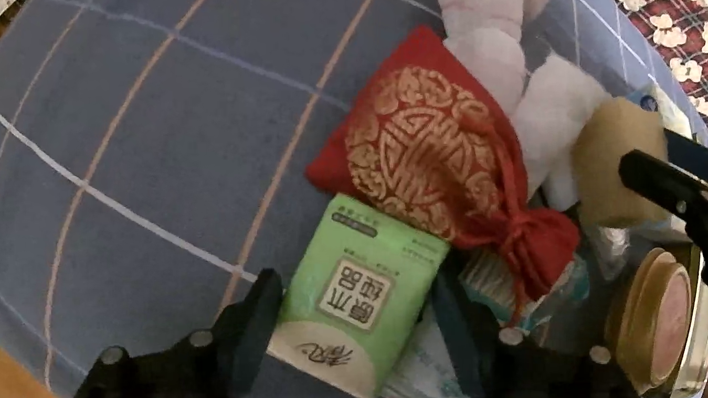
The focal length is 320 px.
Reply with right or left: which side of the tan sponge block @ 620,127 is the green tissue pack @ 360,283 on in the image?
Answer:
left
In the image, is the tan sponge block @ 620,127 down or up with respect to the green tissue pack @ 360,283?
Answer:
up
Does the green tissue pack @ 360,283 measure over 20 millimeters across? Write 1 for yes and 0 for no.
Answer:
1
